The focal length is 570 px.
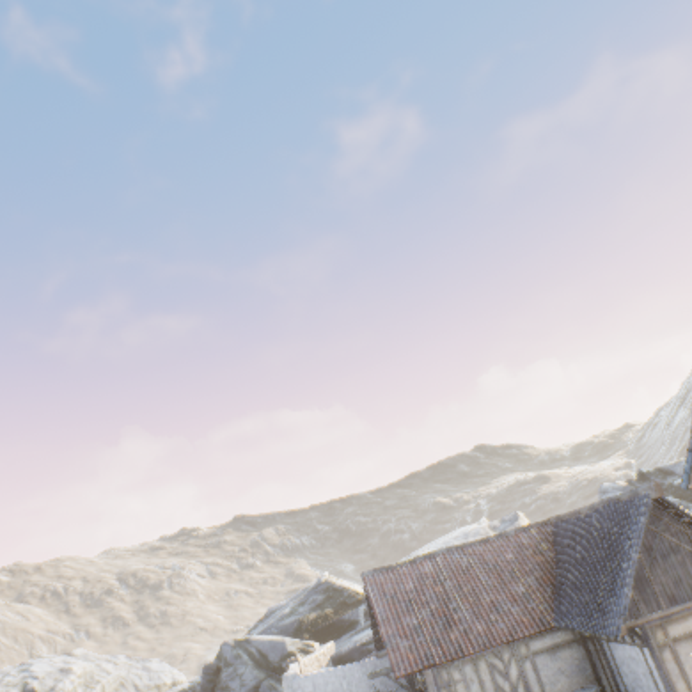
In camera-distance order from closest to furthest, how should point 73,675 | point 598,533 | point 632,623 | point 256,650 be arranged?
1. point 632,623
2. point 598,533
3. point 256,650
4. point 73,675

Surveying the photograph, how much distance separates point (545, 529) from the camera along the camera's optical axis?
2264 centimetres

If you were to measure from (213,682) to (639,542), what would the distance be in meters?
27.9

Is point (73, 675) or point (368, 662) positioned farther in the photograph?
point (73, 675)

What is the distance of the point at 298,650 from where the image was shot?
110ft

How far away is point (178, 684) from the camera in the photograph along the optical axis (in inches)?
1536

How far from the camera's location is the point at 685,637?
15237mm

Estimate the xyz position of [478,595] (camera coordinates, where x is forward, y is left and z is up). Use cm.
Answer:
(2033, -457, -855)

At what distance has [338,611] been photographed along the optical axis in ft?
132

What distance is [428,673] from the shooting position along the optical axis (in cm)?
1834

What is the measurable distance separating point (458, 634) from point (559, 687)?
130 inches

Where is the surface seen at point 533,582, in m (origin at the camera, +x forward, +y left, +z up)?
(20.53, -6.55, -8.21)

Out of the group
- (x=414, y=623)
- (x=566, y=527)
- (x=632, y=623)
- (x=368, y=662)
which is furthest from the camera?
(x=368, y=662)

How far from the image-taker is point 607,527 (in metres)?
17.8

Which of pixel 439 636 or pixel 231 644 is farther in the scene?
pixel 231 644

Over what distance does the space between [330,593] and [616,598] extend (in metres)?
28.3

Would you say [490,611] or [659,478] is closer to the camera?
[490,611]

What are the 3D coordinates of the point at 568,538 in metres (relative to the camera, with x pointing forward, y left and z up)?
(20.68, -7.89, -6.74)

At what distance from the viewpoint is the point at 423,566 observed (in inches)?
862

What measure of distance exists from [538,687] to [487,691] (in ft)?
5.31

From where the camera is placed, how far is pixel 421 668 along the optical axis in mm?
18230

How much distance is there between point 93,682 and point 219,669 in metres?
9.42

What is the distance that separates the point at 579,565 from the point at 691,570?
3.65 m
